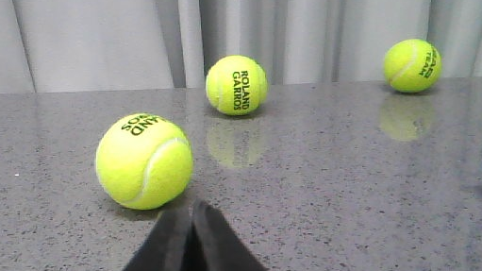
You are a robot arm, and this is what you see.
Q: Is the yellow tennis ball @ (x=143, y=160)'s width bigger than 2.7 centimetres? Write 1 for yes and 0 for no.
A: 1
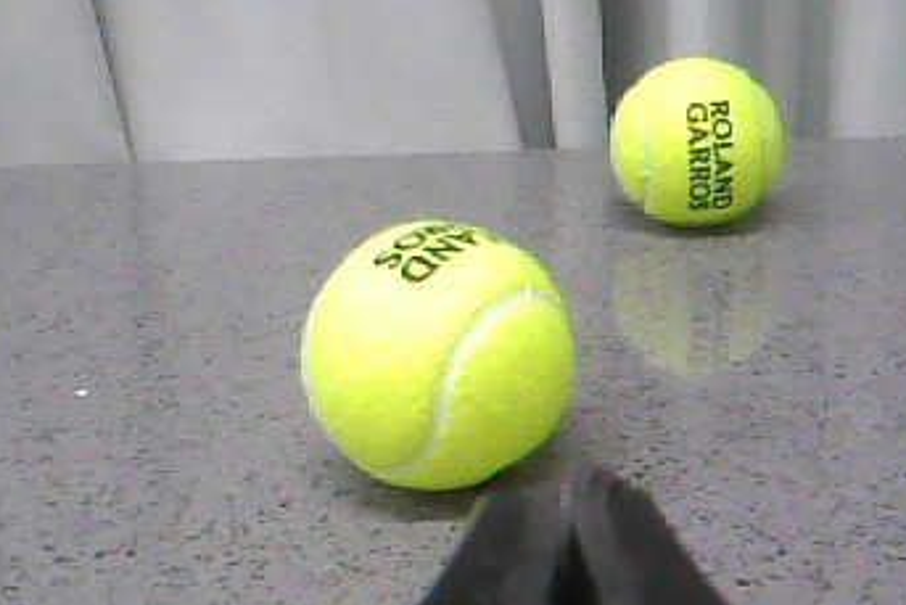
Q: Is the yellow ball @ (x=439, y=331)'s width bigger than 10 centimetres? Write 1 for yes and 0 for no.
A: 0
